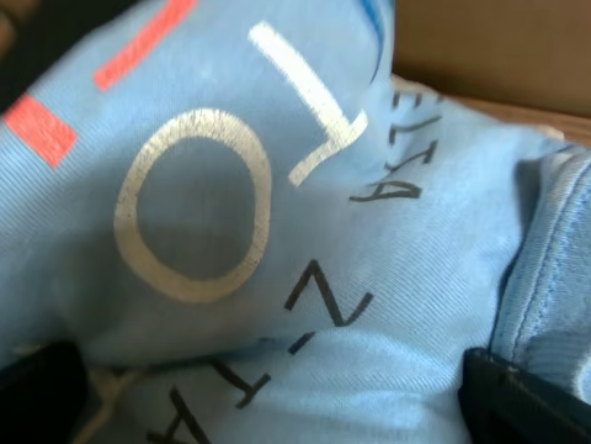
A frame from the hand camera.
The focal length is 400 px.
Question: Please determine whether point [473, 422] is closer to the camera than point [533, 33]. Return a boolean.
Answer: True

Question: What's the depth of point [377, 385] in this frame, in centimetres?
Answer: Around 8.4 cm

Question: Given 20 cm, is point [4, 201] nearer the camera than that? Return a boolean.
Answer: True

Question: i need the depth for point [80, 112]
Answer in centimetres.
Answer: Around 7.9 cm

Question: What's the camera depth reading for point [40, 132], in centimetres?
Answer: Around 7.7 cm

